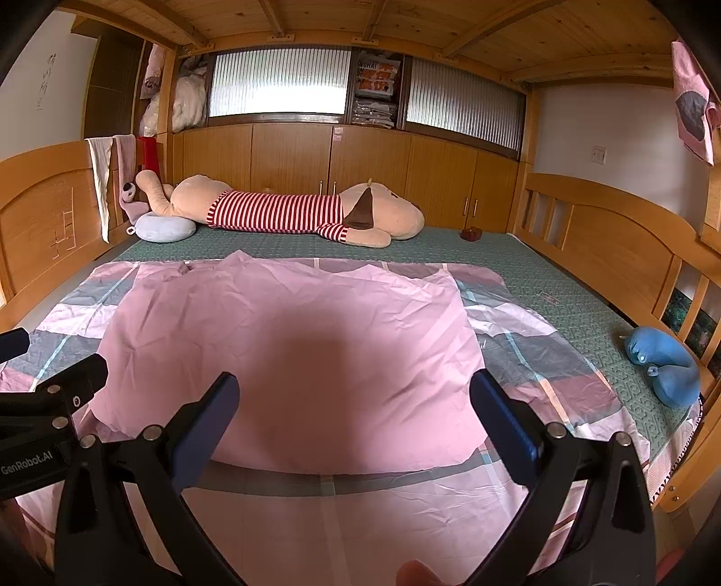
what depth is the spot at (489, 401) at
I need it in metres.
Its depth is about 0.083 m.
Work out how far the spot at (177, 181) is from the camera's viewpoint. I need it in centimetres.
107.2 cm or so.
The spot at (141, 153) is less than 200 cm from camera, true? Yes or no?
Yes.
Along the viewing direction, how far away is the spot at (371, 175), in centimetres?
The camera is 122.4 cm from the spot at (371, 175).
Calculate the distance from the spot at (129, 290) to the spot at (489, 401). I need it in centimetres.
78.4 cm
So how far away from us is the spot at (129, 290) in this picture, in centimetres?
It's roughly 54.1 cm from the lens.
